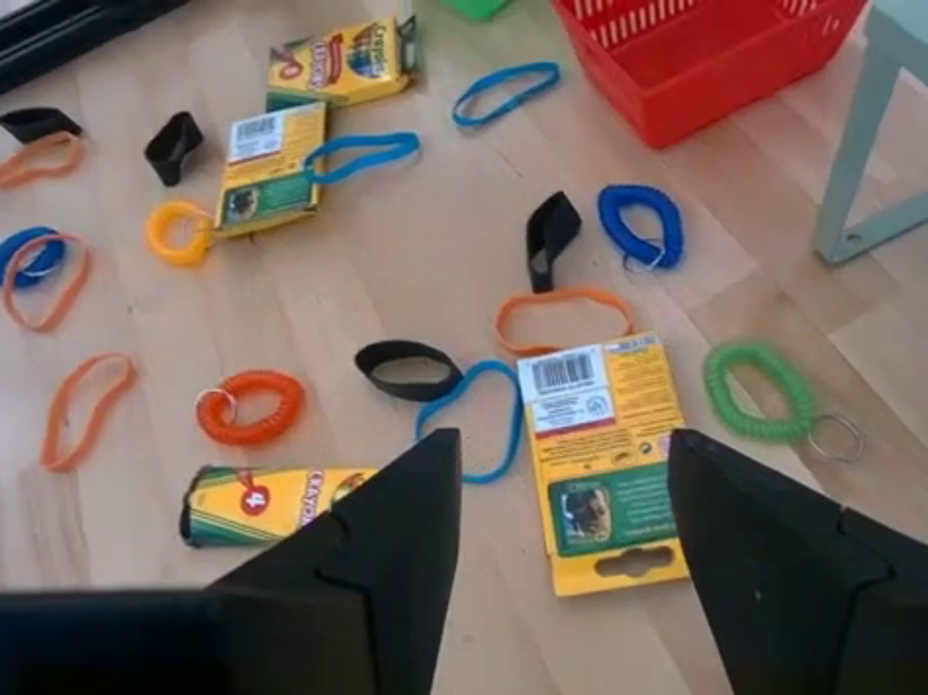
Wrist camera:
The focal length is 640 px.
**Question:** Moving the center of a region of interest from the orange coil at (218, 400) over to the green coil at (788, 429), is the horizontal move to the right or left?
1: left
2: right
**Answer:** 2

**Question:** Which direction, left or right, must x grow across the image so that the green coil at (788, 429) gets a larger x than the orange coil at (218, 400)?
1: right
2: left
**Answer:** 1

